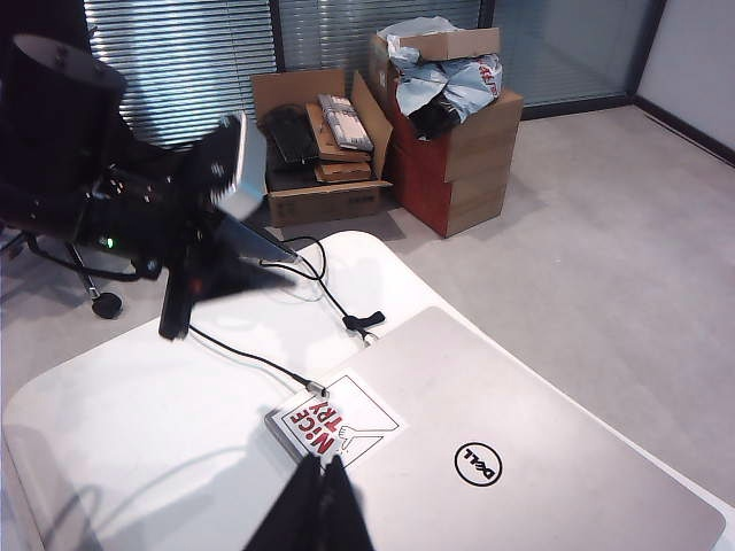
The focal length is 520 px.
Question: Depth reading at the point at (337, 61), in cm? Format: JSON
Answer: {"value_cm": 224}

Question: Determine whether the point at (687, 47) is located at a distance greater than 450 centimetres from the camera. Format: JSON
Answer: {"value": false}

Question: Please report the distance between the lens and the point at (350, 57). Use cm. Format: JSON
Answer: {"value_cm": 225}

Question: ok so the point at (657, 117) and the point at (494, 265), which one is further away from the camera in this shot
Format: JSON
Answer: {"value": "point at (657, 117)"}

Question: please estimate depth for the point at (163, 94)
Use cm. Format: JSON
Answer: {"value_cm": 208}

Question: If I'm looking through this camera, how far away is the point at (97, 521), in cm? Format: JSON
Answer: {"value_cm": 43}

Question: How far is the point at (163, 94) from the point at (350, 57), in cm? Format: JSON
Answer: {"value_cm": 78}

